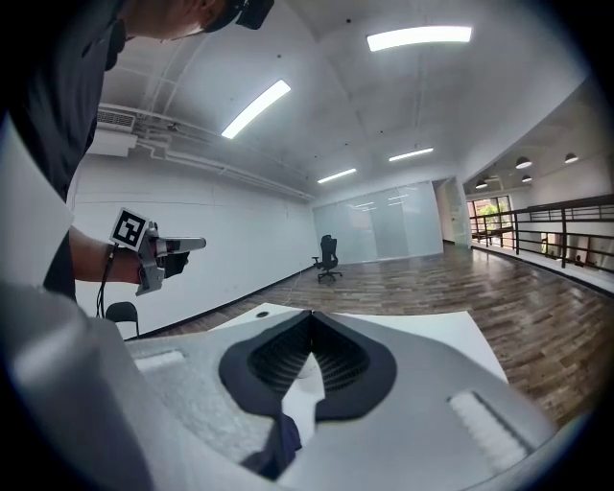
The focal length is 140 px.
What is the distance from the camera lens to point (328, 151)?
3.641 metres

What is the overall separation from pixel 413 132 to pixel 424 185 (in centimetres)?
151.8

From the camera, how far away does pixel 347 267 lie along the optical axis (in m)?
4.271

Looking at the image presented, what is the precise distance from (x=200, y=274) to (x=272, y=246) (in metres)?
1.869

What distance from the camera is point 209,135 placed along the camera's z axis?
1.905m

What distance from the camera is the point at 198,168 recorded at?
2.216 meters

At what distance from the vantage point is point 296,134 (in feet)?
9.455

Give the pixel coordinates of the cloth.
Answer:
(285, 440)

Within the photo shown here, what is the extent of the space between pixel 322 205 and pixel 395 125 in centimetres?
329.5

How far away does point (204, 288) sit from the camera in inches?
84.97

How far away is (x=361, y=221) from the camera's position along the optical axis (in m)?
4.424

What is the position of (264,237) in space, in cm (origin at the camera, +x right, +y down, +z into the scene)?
(-117.4, -12.4, 348.1)

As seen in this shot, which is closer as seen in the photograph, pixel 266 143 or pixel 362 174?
pixel 266 143

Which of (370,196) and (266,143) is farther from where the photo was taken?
(370,196)

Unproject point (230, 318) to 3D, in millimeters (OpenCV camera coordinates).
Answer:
(-1271, 1207, 1939)

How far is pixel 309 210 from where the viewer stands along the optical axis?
5326mm

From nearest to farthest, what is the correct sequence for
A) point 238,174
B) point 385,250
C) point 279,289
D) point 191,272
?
point 191,272, point 238,174, point 279,289, point 385,250

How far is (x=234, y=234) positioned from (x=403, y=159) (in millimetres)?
5066
